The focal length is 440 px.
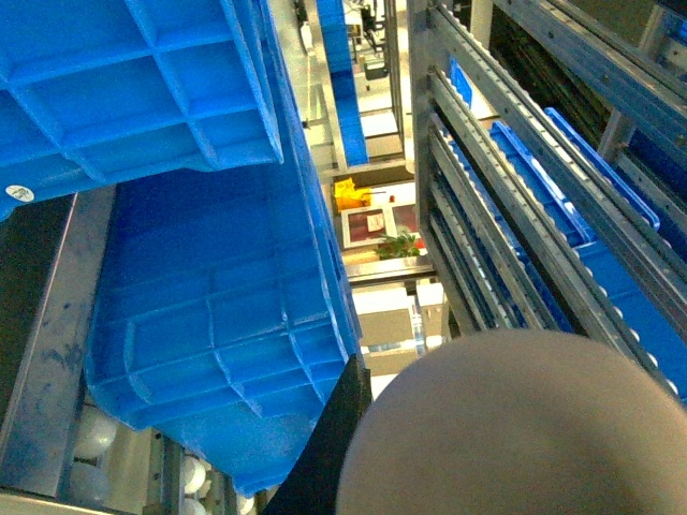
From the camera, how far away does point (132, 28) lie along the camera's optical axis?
0.132 meters

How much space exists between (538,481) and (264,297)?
234mm

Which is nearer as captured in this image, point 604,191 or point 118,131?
point 118,131

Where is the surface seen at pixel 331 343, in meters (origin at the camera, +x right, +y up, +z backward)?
(-0.014, -0.050, -0.281)

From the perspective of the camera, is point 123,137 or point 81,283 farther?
point 81,283

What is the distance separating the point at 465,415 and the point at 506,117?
0.717 m

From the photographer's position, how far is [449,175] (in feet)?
3.626

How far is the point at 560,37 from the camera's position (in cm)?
52.6

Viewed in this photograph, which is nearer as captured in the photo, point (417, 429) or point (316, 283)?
point (417, 429)

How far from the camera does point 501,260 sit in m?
0.926

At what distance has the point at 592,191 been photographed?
55.5cm

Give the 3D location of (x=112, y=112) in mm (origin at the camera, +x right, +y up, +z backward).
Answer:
(-85, 55, -151)

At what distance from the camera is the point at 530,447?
6.4 centimetres

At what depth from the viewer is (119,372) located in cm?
26.5

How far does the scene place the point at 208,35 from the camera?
5.38 inches

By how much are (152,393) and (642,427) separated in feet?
0.932

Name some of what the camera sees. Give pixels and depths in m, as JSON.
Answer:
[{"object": "small white sticker", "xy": [18, 192], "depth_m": 0.184}, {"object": "crate", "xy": [140, 98], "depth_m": 0.150}]

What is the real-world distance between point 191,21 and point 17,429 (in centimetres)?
19.9
